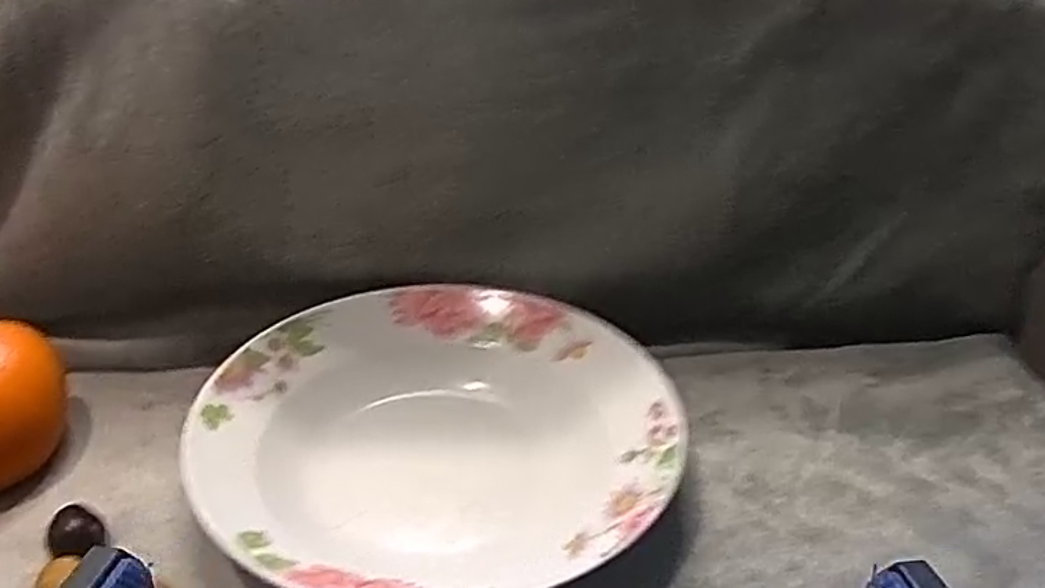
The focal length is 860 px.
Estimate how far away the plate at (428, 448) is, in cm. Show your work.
Physical size ≈ 17.7 cm
Edge pixels: (182, 448), (685, 448)
Size in the image = 685 − 182 = 503 px
Distance from the camera = focal length × physical size / size in the image = 860 × 17.7 / 503 = 30.3 cm
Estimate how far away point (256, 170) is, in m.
0.331
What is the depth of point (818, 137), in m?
0.345
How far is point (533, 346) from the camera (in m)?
0.356
